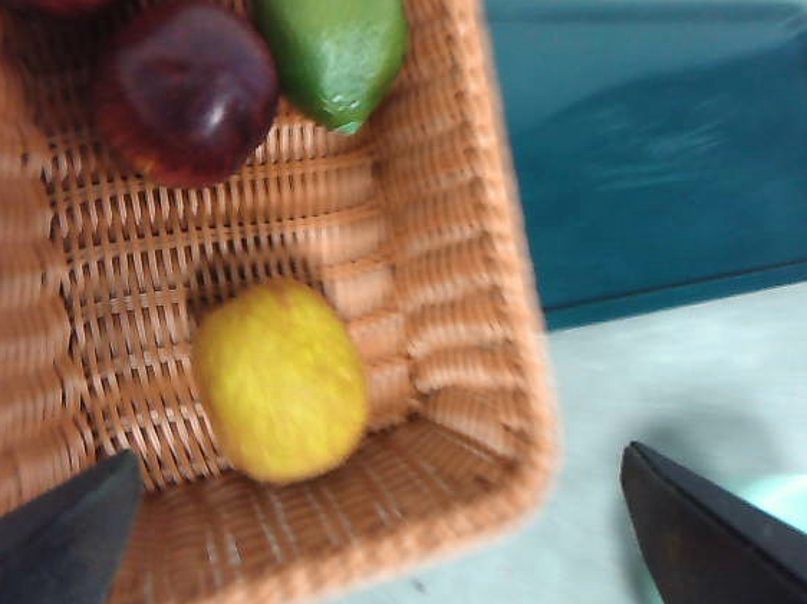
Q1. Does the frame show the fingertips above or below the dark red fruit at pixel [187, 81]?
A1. The fingertips appear below the dark red fruit at pixel [187, 81] in the frame.

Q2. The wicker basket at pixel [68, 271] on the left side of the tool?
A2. yes

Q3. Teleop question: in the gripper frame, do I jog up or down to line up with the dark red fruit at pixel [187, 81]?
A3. Move up.

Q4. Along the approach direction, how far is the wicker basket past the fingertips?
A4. 0.127 m.

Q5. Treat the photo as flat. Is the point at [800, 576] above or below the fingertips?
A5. In the photo, the point at [800, 576] is below the fingertips.

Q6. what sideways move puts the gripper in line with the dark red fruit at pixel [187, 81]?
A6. Around 0.063 m to the left.

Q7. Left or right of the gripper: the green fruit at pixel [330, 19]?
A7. My answer: left.

